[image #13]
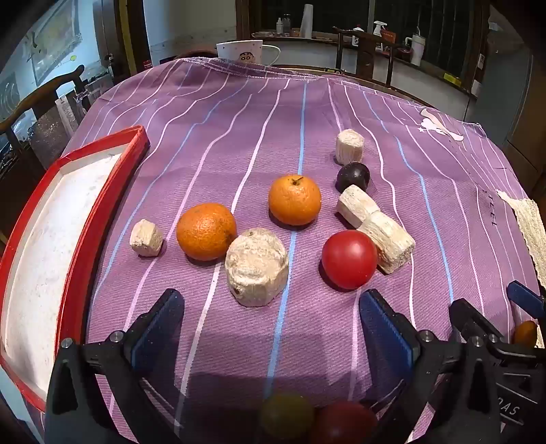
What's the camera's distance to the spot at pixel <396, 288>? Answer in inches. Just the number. 4.3
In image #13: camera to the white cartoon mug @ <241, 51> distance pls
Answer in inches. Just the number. 12.1
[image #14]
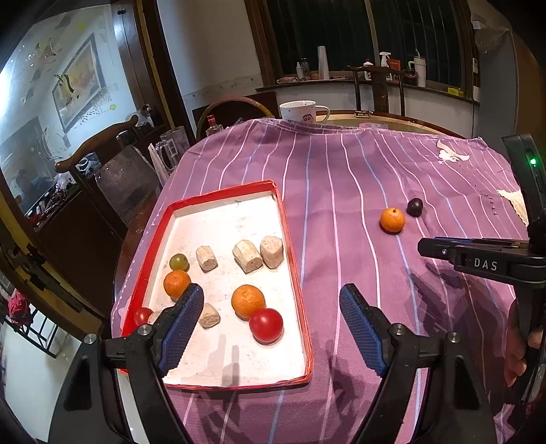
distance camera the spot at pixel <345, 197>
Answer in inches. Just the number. 12.3
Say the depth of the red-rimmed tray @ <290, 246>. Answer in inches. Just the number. 9.1
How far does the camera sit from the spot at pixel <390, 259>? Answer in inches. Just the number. 8.8
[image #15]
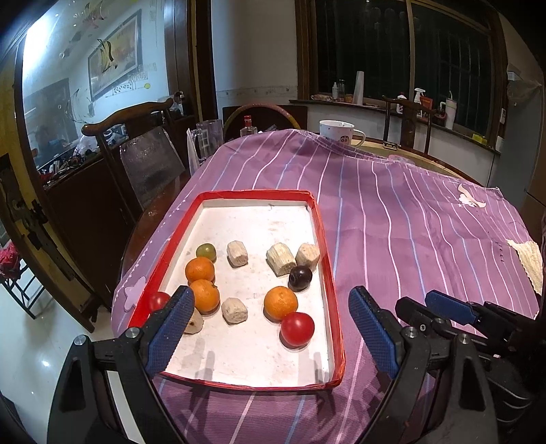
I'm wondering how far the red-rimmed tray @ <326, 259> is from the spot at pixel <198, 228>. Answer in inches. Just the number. 8.2
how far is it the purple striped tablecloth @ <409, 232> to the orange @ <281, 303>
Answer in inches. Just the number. 10.1
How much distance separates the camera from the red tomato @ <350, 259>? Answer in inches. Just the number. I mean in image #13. 4.0
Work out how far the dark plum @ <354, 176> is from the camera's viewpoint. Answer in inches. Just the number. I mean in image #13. 5.8
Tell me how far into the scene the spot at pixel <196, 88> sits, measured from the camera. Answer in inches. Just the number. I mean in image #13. 13.0
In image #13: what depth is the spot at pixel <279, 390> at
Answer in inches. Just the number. 3.2
